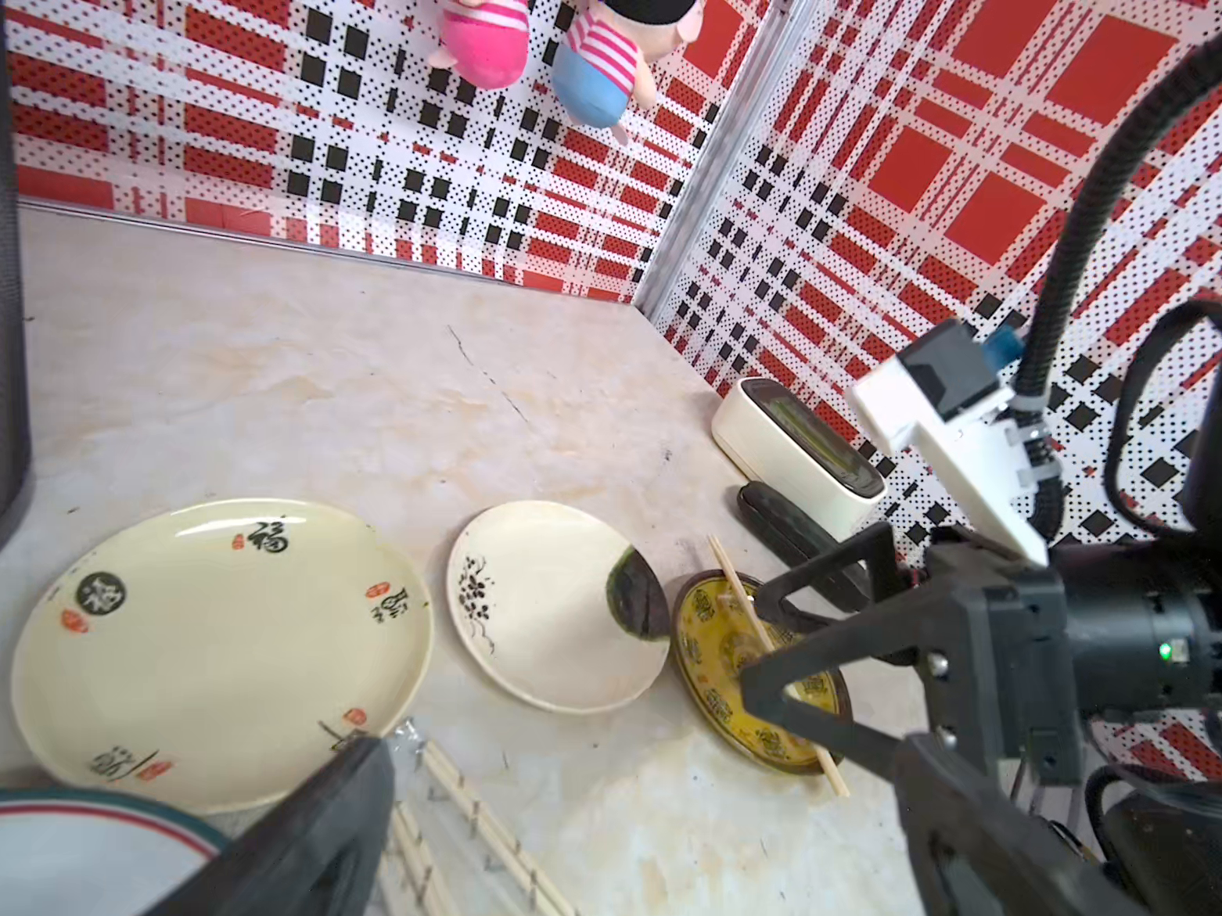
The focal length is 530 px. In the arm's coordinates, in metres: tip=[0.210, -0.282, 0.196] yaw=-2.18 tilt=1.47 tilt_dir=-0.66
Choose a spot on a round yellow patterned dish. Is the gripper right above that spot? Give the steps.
Round yellow patterned dish: pixel (719, 700)
Going straight down, the gripper lands: below the picture
Offset right in the picture ≈ 0.147 m
Offset up in the picture ≈ 0.162 m
Picture right, in the arm's axes = (cos(yaw), sin(yaw)) = (cos(-2.18), sin(-2.18)) = (-0.572, -0.820)
Picture up, in the arm's axes = (-sin(yaw), cos(yaw)) = (0.820, -0.572)
Move = offset right × picture right + offset up × picture up = 0.147 × (-0.572, -0.820) + 0.162 × (0.820, -0.572) = (0.049, -0.213) m
Target = tip + move = (0.210, -0.282) + (0.049, -0.213) = (0.259, -0.495) m
Distance to move = √(0.049² + (-0.213)²) = 0.219 m
Lined up (within 0.02 m)? 0.219 ≥ 0.02, so no
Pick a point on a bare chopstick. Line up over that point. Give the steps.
Bare chopstick: pixel (738, 589)
Going straight down, the gripper lands: below the picture
Offset right in the picture ≈ 0.163 m
Offset up in the picture ≈ 0.244 m
Picture right, in the arm's axes = (cos(yaw), sin(yaw)) = (cos(-2.18), sin(-2.18)) = (-0.572, -0.820)
Picture up, in the arm's axes = (-sin(yaw), cos(yaw)) = (0.820, -0.572)
Move = offset right × picture right + offset up × picture up = 0.163 × (-0.572, -0.820) + 0.244 × (0.820, -0.572) = (0.107, -0.273) m
Target = tip + move = (0.210, -0.282) + (0.107, -0.273) = (0.317, -0.555) m
Distance to move = √(0.107² + (-0.273)²) = 0.293 m
Already lined up (within 0.02 m)? 0.293 ≥ 0.02, so no
